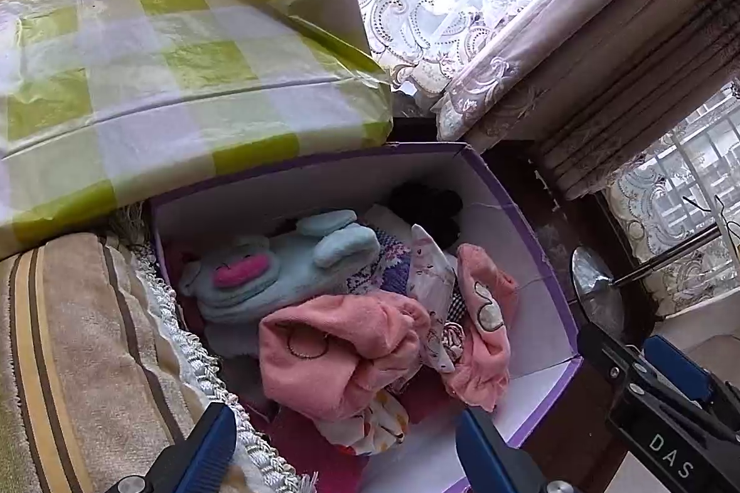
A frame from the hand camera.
If the striped fringed cushion at x=35, y=376 must end up exactly halfway across the photo, which way does it travel, left or right?
Options: left | right
right
If this photo were printed and then turned round through a full circle, which side would the yellow-green checked cloth at x=150, y=33 be on, right or left?
Options: right | left
left
